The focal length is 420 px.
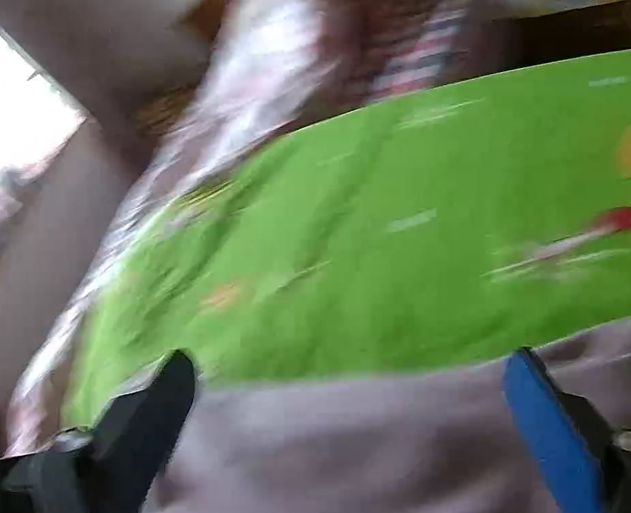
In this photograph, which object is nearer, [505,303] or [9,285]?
[505,303]

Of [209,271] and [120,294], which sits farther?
[120,294]

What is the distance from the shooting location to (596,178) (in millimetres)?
202

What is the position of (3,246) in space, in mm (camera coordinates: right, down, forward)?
(-1708, -38, 1820)

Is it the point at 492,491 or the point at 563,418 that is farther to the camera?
the point at 492,491

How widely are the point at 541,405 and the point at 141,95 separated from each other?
262.9 centimetres

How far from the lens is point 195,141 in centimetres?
138.3

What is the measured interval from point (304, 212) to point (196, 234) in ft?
0.658

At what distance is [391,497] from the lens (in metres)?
0.137

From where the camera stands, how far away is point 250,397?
21.6 centimetres

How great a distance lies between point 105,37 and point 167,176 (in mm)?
1531

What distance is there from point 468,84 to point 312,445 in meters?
0.320

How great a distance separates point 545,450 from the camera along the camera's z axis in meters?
0.078

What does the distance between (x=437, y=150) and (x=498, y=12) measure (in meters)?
0.895

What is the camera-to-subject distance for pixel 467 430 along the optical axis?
0.137m

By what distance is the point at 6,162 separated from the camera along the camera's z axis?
74.57 inches

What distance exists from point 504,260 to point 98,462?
21.7 centimetres

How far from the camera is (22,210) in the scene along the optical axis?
1889 millimetres

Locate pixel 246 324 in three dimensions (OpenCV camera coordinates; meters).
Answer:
(-0.058, 0.056, 0.344)

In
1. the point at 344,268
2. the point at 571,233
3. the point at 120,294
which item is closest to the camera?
the point at 571,233

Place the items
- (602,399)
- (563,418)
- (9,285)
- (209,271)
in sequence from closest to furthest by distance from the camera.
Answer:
(563,418) → (602,399) → (209,271) → (9,285)

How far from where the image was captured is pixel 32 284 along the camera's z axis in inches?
74.97

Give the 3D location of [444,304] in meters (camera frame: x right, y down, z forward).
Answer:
(0.074, 0.028, 0.231)
